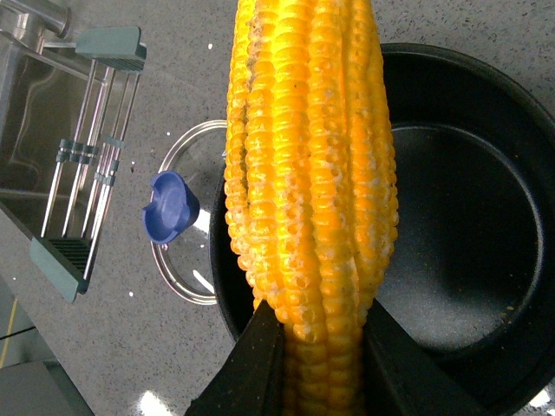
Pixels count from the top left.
Q: distance between pixel x=265, y=160 and pixel x=187, y=135? (in inches) Return JSON.
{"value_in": 11.4}
From where this photo was taken, how far away is pixel x=265, y=160? (in inches) Return JSON.
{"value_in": 3.2}
If you stretched a string from pixel x=123, y=132 straight to pixel x=108, y=368, how long would it be? (in inches) Return JSON.
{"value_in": 11.9}
What's the camera's distance to pixel x=113, y=333? (in inches) Return JSON.
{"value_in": 16.5}
Find the depth of pixel x=108, y=368. (in inches) Return JSON.
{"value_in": 16.5}
Which object has the greater depth, pixel x=336, y=269 or pixel x=123, y=132? Return JSON.
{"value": "pixel x=123, y=132"}
